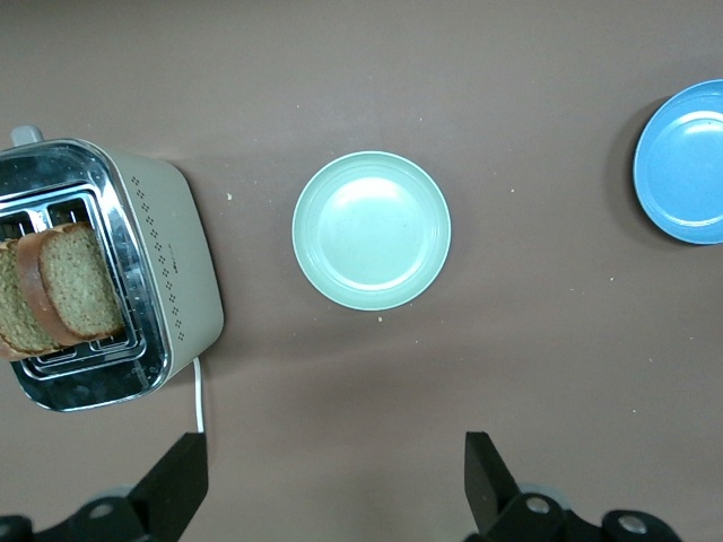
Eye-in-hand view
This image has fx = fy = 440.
From the viewpoint of this photo, the blue plate seen at (684,164) is 54.3 cm away.
Point (671,117) is at a depth of 53.1 cm.
Comparing point (46,192) with the mint-green plate seen at (372,232), the nearer to the camera is point (46,192).
